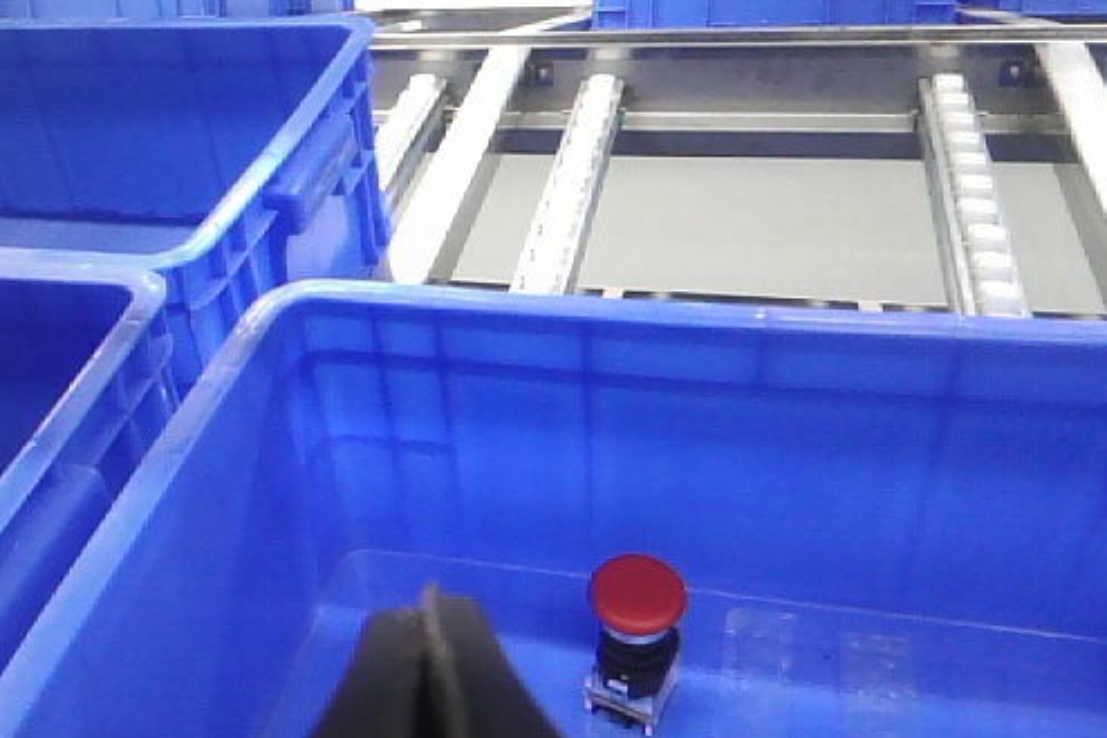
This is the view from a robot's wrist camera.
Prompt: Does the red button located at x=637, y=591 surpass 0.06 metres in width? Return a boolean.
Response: false

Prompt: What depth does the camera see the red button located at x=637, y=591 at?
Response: 0.444 metres

